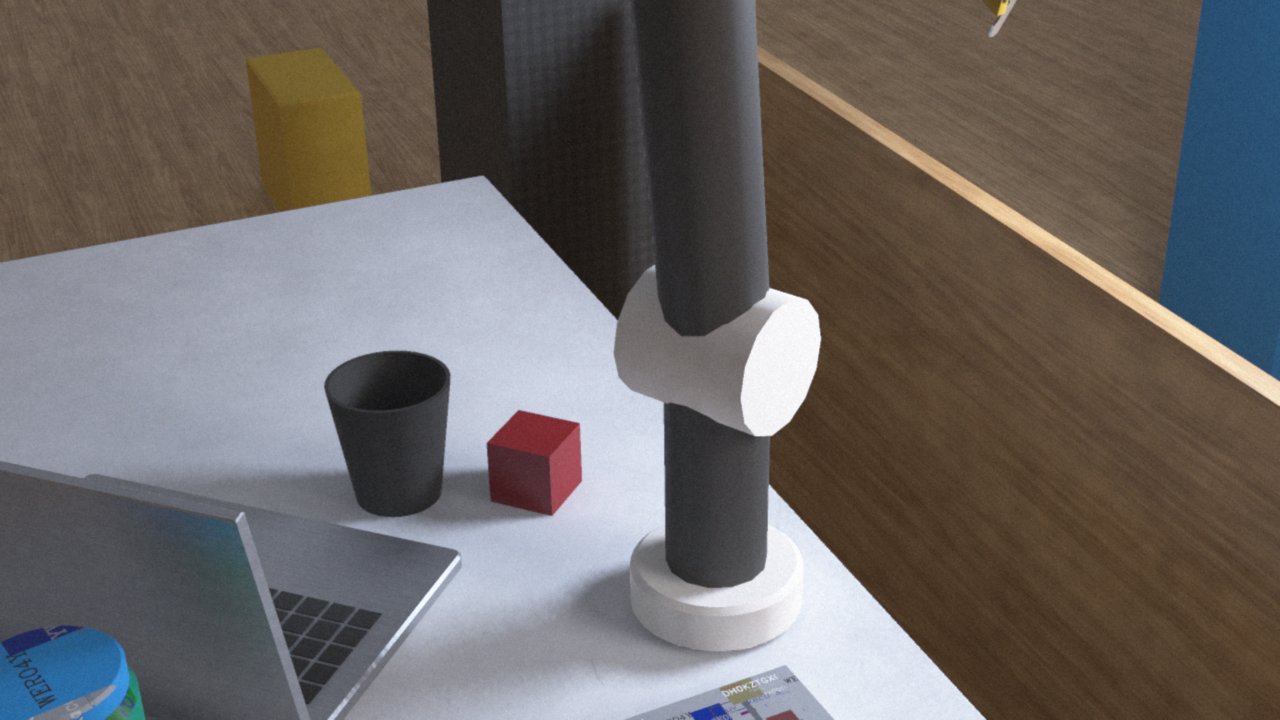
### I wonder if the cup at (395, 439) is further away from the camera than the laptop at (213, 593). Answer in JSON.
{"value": true}

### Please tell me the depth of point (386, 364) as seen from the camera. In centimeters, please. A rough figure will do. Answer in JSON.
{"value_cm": 124}

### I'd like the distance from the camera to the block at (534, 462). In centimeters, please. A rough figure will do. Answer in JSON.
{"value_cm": 120}

